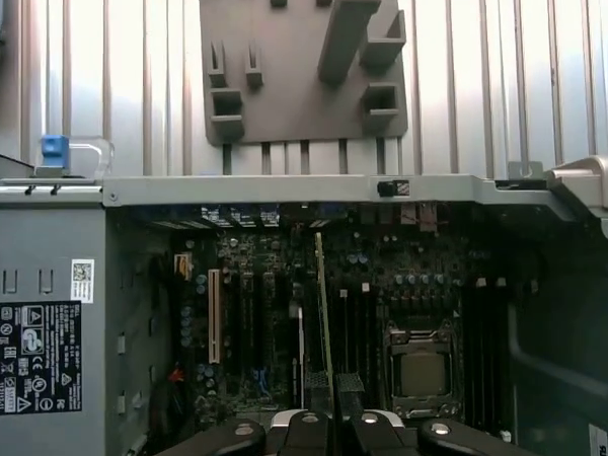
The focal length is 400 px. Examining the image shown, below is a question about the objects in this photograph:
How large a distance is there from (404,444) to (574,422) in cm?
29.8

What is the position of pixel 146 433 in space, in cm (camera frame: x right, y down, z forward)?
(-11.9, 15.5, 29.7)

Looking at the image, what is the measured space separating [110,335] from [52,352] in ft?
0.105

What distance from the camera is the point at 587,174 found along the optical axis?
0.854ft

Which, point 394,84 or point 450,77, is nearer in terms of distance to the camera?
point 394,84

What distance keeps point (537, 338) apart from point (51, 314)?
15.10 inches

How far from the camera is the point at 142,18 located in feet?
1.361

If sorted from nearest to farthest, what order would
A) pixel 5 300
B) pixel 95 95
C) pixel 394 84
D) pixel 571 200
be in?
1. pixel 5 300
2. pixel 571 200
3. pixel 394 84
4. pixel 95 95

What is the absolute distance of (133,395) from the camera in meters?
0.277

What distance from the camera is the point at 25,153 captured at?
396 millimetres

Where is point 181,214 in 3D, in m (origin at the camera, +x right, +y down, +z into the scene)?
(-0.085, -0.009, 0.279)

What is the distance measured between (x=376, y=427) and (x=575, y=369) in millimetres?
283

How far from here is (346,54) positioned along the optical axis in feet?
1.185

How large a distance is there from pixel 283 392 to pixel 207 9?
39.0 cm

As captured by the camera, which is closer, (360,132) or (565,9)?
(360,132)

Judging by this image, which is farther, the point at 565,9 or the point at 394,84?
the point at 565,9

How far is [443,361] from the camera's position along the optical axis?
38.6 centimetres

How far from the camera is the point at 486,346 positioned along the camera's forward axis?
1.294ft

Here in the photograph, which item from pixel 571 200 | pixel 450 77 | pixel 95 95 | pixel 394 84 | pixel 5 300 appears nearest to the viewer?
pixel 5 300

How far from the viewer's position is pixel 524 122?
1.424 feet

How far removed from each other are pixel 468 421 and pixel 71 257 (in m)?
0.377

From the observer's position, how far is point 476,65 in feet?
1.429

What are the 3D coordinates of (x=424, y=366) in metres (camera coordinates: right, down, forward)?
(0.116, 0.134, 0.383)
